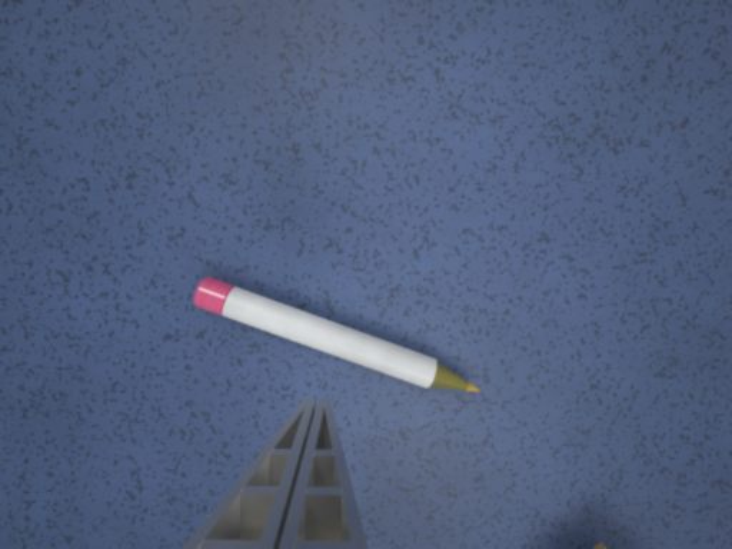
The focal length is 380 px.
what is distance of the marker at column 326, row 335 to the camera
0.176 metres

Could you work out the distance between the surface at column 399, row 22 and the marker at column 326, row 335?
0.149 metres

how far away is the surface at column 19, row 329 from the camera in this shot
0.189 metres

